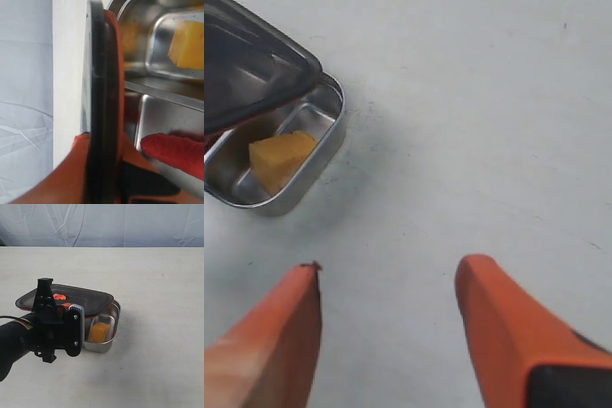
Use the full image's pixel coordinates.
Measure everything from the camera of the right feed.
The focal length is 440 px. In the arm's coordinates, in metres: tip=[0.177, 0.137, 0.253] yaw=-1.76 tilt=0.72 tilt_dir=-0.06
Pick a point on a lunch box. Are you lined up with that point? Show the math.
Lunch box: at (315, 153)
Going straight down, the gripper lands at: (417, 330)
Offset right in the picture ≈ -0.086 m
Offset up in the picture ≈ 0.140 m
Picture right, in the arm's axes = (cos(yaw), sin(yaw)) = (cos(-1.76), sin(-1.76)) = (-0.188, -0.982)
Picture up, in the arm's axes = (-sin(yaw), cos(yaw)) = (0.982, -0.188)
Move = offset right × picture right + offset up × picture up = -0.086 × (-0.188, -0.982) + 0.140 × (0.982, -0.188) = (0.154, 0.058) m
Target = tip + move = (0.177, 0.137) + (0.154, 0.058) = (0.331, 0.195) m
Distance to move = √(0.154² + 0.058²) = 0.165 m
Lined up (within 0.02 m)? 0.165 ≥ 0.02, so no
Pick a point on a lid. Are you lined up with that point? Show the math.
Lid: at (213, 65)
Going straight down, the gripper lands at: (417, 330)
Offset right in the picture ≈ -0.134 m
Offset up in the picture ≈ 0.163 m
Picture right, in the arm's axes = (cos(yaw), sin(yaw)) = (cos(-1.76), sin(-1.76)) = (-0.188, -0.982)
Picture up, in the arm's axes = (-sin(yaw), cos(yaw)) = (0.982, -0.188)
Move = offset right × picture right + offset up × picture up = -0.134 × (-0.188, -0.982) + 0.163 × (0.982, -0.188) = (0.185, 0.101) m
Target = tip + move = (0.177, 0.137) + (0.185, 0.101) = (0.362, 0.238) m
Distance to move = √(0.185² + 0.101²) = 0.211 m
Lined up (within 0.02 m)? 0.211 ≥ 0.02, so no
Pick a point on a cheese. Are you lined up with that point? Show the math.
Cheese: at (280, 155)
Going straight down, the gripper lands at: (417, 330)
Offset right in the picture ≈ -0.125 m
Offset up in the picture ≈ 0.149 m
Picture right, in the arm's axes = (cos(yaw), sin(yaw)) = (cos(-1.76), sin(-1.76)) = (-0.188, -0.982)
Picture up, in the arm's axes = (-sin(yaw), cos(yaw)) = (0.982, -0.188)
Move = offset right × picture right + offset up × picture up = -0.125 × (-0.188, -0.982) + 0.149 × (0.982, -0.188) = (0.170, 0.095) m
Target = tip + move = (0.177, 0.137) + (0.170, 0.095) = (0.347, 0.232) m
Distance to move = √(0.170² + 0.095²) = 0.195 m
Lined up (within 0.02 m)? 0.195 ≥ 0.02, so no
